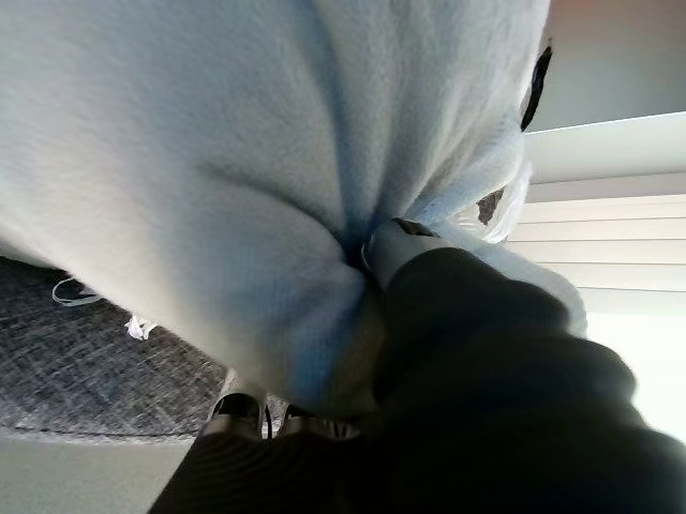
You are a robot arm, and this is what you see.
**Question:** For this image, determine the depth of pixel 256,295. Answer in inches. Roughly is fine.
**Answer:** Around 3 in.

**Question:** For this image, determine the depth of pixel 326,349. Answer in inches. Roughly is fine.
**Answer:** Around 3 in.

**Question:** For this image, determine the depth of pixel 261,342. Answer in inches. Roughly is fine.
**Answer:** Around 3 in.

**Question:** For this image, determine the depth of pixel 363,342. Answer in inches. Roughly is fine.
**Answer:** Around 3 in.

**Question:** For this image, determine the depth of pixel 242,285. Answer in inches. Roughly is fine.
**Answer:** Around 3 in.

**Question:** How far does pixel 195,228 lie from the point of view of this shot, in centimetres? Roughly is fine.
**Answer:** The depth is 7 cm.

